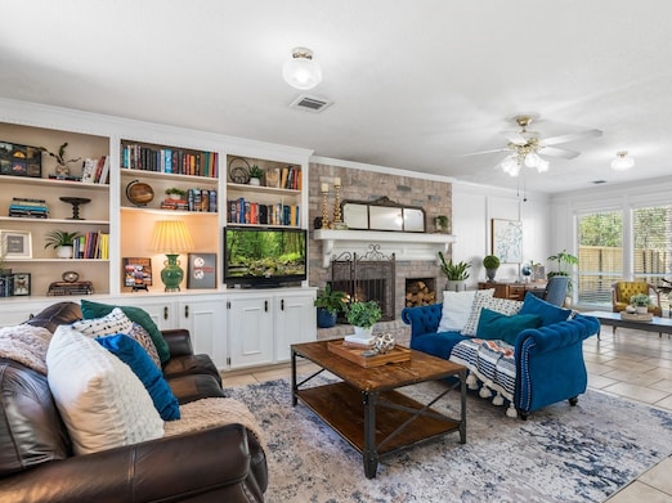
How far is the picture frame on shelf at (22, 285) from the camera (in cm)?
342.2
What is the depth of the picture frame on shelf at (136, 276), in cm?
393.8
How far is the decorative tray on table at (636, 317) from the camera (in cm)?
473.4
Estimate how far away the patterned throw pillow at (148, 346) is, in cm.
241.4
